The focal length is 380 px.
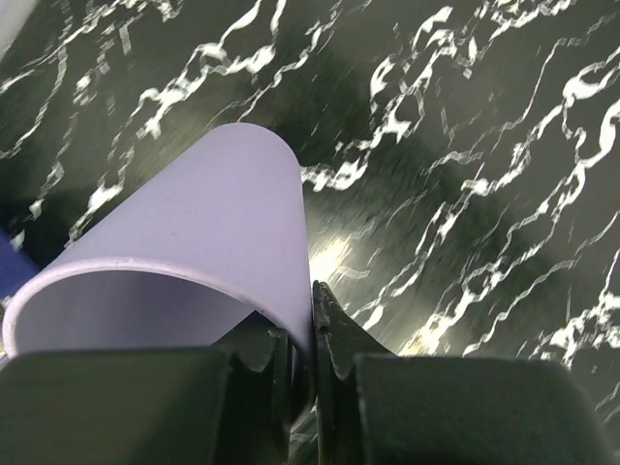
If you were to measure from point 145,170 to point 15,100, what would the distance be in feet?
0.345

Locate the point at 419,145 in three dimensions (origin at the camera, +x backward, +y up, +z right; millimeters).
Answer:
(-291, 70, 84)

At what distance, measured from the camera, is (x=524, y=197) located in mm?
302

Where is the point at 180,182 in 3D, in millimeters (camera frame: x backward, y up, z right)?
(-117, 17, -41)

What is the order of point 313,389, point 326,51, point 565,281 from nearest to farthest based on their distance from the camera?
point 313,389 → point 326,51 → point 565,281

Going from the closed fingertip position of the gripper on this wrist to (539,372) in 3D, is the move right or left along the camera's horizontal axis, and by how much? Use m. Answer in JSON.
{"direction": "right", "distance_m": 0.022}

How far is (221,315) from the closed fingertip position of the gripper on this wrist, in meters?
0.039

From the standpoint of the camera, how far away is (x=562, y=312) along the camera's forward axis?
328mm

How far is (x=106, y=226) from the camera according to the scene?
9.6 cm

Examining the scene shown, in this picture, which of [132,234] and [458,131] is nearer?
[132,234]

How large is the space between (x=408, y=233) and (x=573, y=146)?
145 mm

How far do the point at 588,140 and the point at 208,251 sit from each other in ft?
1.065

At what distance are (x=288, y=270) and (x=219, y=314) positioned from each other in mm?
65

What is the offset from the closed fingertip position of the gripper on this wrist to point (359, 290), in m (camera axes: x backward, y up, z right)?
(-0.169, -0.026, 0.043)

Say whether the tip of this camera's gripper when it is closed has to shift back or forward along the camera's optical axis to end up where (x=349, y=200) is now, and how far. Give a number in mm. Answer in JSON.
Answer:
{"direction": "forward", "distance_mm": 150}

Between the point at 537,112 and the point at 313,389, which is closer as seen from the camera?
the point at 313,389

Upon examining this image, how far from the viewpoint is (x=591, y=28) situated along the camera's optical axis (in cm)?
27.3

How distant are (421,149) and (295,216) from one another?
188 millimetres

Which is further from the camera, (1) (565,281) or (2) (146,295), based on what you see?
(1) (565,281)

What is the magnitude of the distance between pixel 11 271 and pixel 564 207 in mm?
439

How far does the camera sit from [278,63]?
27.4 centimetres

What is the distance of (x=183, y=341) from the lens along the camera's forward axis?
0.146 meters

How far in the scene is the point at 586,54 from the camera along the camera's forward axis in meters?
0.277

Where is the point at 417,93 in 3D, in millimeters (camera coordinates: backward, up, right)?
(-281, 107, 79)

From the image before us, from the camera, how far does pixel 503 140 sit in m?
0.291

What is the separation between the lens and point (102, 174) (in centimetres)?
29.1

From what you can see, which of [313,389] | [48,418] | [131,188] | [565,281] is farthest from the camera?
[565,281]
